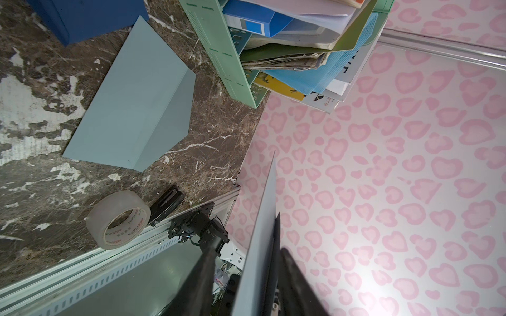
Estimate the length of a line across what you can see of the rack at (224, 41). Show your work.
True size ≈ 9.6 cm
Opposite edges: (210, 58), (250, 36)
Size in the image = √((250 - 210)² + (58 - 36)²) = 46 px
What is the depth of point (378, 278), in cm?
66.6
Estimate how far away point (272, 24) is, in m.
0.255
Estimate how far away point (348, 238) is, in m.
0.705
